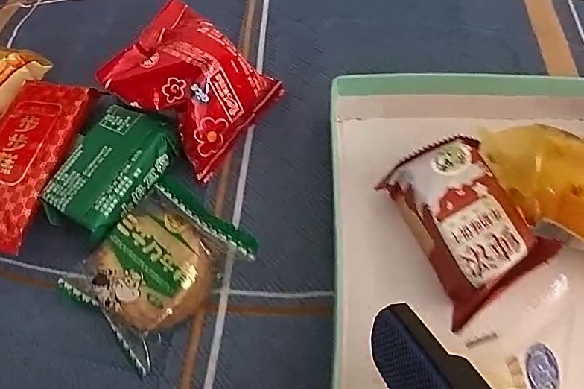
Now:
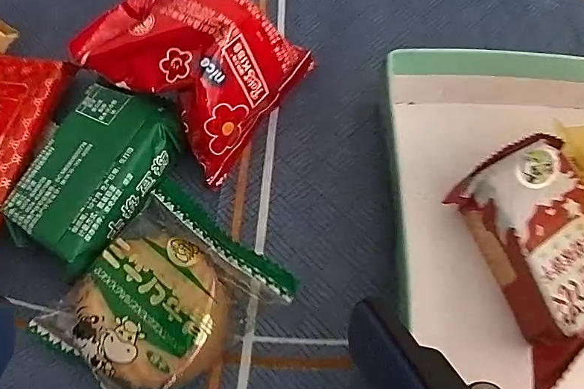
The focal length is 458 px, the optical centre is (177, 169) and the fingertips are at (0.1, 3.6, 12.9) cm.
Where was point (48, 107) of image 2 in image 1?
[77, 121]
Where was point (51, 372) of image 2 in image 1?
[72, 320]
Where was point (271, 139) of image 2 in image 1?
[248, 147]
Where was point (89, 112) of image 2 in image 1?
[110, 125]
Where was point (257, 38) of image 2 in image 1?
[234, 70]
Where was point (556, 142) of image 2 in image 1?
[472, 141]
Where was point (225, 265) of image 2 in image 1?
[207, 233]
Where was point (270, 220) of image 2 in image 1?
[243, 204]
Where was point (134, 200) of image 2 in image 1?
[141, 189]
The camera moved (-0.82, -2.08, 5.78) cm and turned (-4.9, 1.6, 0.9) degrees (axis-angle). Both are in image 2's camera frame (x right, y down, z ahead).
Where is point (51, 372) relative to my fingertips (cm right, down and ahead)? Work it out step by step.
Same point in image 1: (72, 320)
Lens distortion: too large to triangulate
Estimated depth ≈ 15.9 cm
Right of the camera ≈ -4.8 cm
Down from the camera ≈ 7.8 cm
Offset = (right, down, depth) − fingertips = (-4.8, 7.8, 15.9) − (0.1, 3.6, 12.9) = (-4.9, 4.2, 3.0) cm
If I closed now, would that point be between the fingertips? no
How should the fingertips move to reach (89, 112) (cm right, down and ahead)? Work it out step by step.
Same point in image 1: (110, 125)
Lens distortion: small
Without the rotation = (110, 125) rotated by (4.9, -1.6, -0.9) degrees = (95, 86)
Disparity in y = 86 − 112 = -26 px
Pixels from centre = 86 − 169 = -83 px
Depth = (focal length × move down − pixels from centre × move ahead) / disparity = (458 × (-2.08) − (-83) × 5.78) / (-26) = (-952.64 − (-479.74)) / (-26) = -472.9 / (-26) = 18.2 cm
Right of the camera = (x − centre x) × depth / focal length = (89 − 177) × 18.2 / 458 = -3.5 cm
Down from the camera = (y − centre y) × depth / focal length = (112 − 169) × 18.2 / 458 = -2.3 cm
Offset = (right, down, depth) − fingertips = (-3.5, -2.3, 18.2) − (0.1, 3.6, 12.9) = (-3.6, -5.9, 5.3) cm
If I closed now, would that point be between the fingertips? no
